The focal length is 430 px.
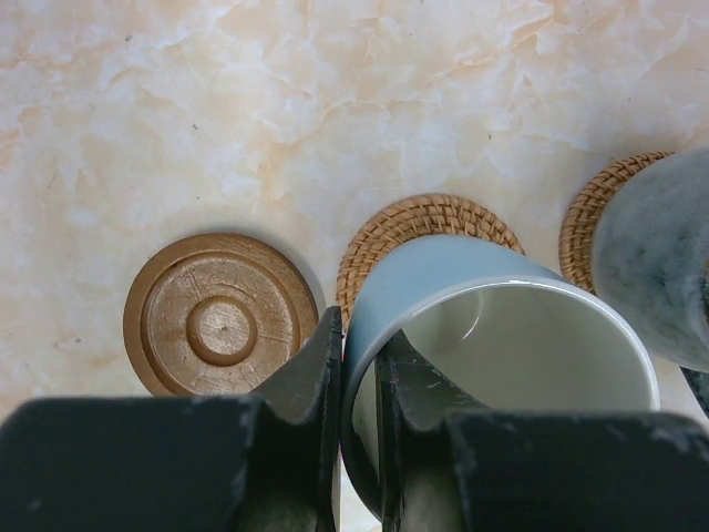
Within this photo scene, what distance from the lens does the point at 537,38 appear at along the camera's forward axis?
221 mm

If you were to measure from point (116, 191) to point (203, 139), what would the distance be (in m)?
0.058

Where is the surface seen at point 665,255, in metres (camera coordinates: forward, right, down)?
(0.155, 0.110, -0.004)

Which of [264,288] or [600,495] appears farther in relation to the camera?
[264,288]

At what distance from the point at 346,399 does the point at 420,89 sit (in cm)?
17.8

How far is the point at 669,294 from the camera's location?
154mm

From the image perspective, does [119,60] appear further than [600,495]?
Yes

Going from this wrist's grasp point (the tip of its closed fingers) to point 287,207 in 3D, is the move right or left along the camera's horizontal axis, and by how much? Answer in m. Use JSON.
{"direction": "left", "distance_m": 0.041}

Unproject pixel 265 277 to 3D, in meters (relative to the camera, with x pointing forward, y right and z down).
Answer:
(0.234, -0.051, 0.006)

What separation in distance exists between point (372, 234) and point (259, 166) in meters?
0.072

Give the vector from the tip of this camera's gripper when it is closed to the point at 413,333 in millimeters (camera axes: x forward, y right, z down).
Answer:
(61, 25, 13)

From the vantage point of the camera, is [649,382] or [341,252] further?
[341,252]

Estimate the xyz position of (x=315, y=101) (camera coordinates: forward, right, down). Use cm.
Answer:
(23.0, -2.4, -8.8)

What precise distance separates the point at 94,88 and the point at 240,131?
3.33 inches

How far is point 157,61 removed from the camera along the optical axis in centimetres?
23.1

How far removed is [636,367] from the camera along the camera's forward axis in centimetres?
11.6

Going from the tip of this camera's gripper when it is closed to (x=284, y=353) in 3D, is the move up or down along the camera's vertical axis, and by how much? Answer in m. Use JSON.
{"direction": "down", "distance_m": 0.029}

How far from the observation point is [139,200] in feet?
0.792

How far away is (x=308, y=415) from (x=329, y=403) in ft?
0.063

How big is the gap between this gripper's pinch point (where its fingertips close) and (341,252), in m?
0.095

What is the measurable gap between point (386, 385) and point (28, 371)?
0.268 meters

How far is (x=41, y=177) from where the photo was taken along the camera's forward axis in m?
0.242

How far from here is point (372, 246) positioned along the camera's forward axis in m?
0.234

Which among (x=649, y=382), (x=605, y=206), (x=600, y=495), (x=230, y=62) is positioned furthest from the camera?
(x=230, y=62)

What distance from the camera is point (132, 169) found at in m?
0.239

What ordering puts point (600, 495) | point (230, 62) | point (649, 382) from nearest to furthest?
point (600, 495) → point (649, 382) → point (230, 62)

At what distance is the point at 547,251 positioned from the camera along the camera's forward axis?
23.5cm
